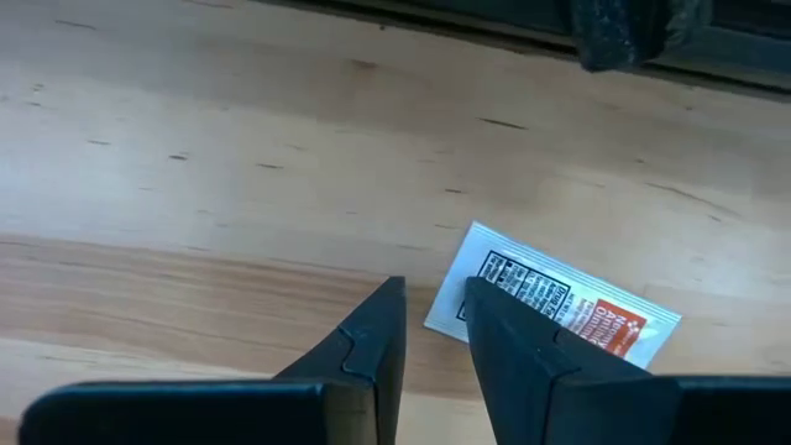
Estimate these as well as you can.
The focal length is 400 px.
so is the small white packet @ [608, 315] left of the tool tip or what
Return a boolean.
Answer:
False
